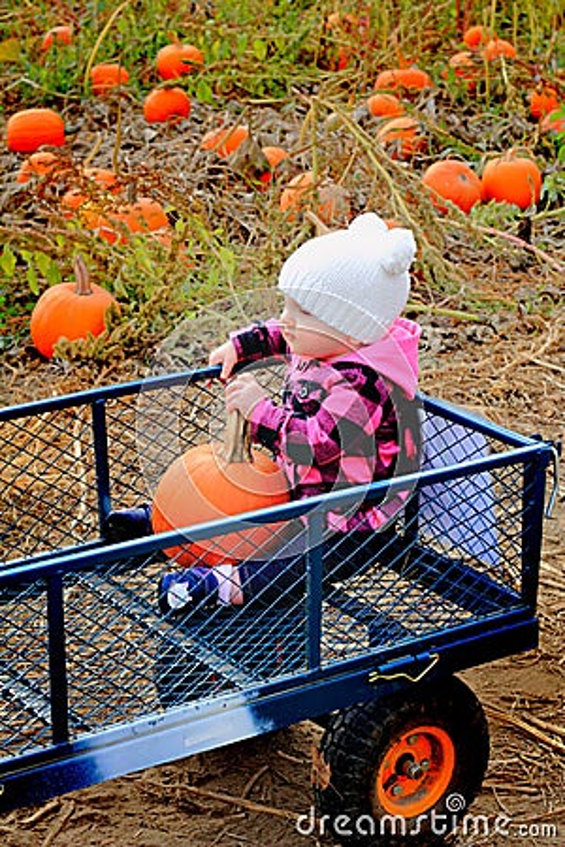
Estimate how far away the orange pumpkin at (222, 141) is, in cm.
609.4
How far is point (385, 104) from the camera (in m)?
6.473
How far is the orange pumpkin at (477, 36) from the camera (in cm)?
746.5
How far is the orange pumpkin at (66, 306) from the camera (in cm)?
470.3
